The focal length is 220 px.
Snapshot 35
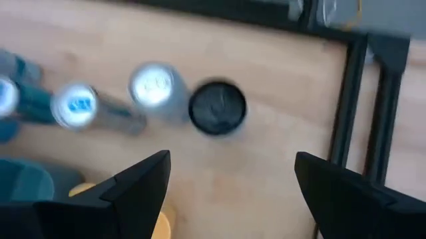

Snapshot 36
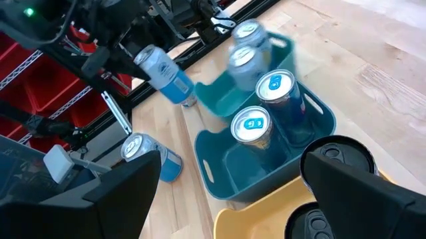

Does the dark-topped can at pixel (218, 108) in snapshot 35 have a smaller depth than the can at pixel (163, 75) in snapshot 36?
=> yes
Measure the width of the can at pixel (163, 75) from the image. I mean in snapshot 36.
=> 2.5 inches
